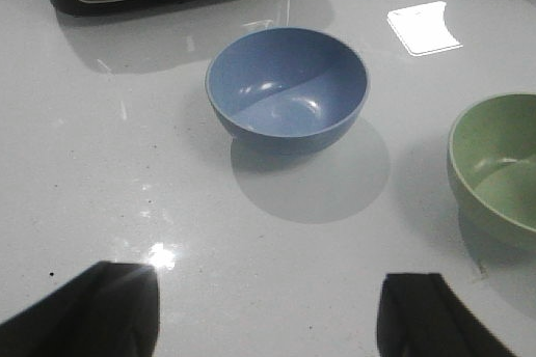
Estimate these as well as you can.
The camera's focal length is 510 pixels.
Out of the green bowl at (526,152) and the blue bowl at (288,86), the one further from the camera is the blue bowl.
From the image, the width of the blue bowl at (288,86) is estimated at 0.130 m.
